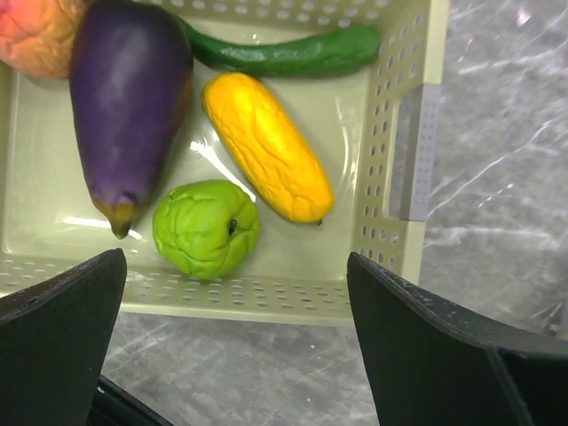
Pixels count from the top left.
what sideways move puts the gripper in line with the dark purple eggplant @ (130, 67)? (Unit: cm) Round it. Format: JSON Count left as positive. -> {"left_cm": 6}
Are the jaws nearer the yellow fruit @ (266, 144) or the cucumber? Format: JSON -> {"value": "yellow fruit"}
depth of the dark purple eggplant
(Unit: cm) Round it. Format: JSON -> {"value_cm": 22}
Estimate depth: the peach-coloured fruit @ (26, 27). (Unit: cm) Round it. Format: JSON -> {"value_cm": 22}
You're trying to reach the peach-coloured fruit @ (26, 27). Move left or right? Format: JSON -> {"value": "left"}
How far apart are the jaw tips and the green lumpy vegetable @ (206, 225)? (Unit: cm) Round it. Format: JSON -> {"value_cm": 8}
